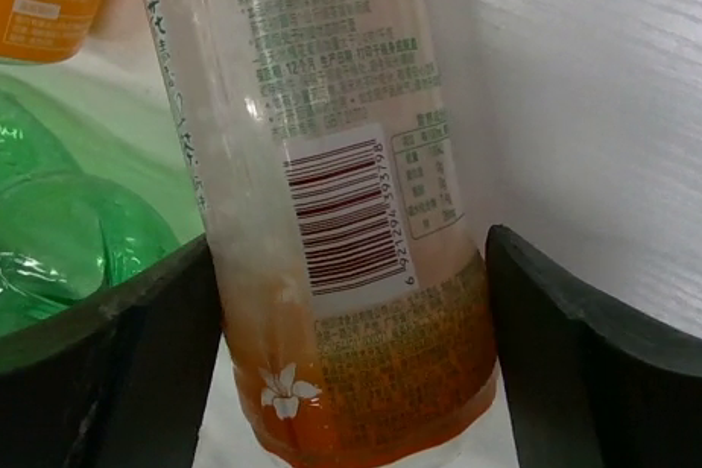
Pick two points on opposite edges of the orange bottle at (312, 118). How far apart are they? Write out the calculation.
True size ≈ 5.2 cm
Edges: (184, 154), (441, 84)
Apparent size = √((441 − 184)² + (154 − 84)²) = 266 px
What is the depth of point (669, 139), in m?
0.145
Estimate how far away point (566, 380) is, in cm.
8.6
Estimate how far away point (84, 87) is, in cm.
20.0
